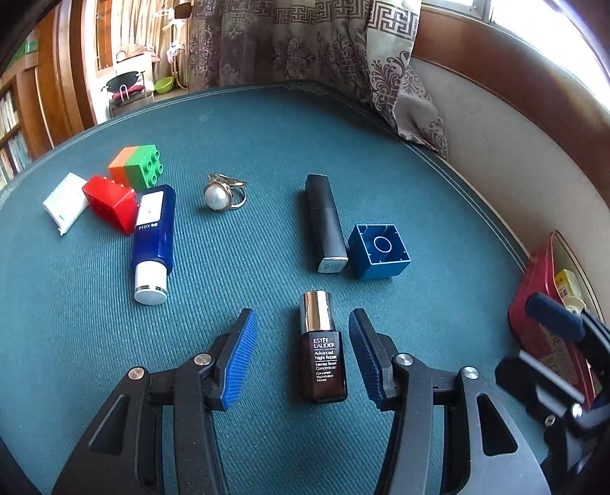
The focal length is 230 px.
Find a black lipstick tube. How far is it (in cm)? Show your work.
Position in the image: (326, 221)
Edges: (309, 226), (339, 220)
Span in the image = √((339 - 309)² + (226 - 220)²) = 31 px
Real span ≈ 2.1 cm
Distance from the camera = focal length × real span / span in the image = 230 × 2.1 / 31 = 15.6 cm
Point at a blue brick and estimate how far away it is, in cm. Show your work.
Position in the image: (379, 251)
Edges: (376, 224), (382, 278)
Span in the image = √((382 - 376)² + (278 - 224)²) = 54 px
Real span ≈ 3.6 cm
Distance from the camera = focal length × real span / span in the image = 230 × 3.6 / 54 = 15.3 cm
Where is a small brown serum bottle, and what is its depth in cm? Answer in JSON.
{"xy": [322, 358], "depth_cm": 10.1}
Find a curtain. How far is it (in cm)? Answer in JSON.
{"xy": [400, 76], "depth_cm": 21.5}
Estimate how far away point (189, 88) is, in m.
0.394
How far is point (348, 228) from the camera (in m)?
0.174
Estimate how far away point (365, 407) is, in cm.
10.4
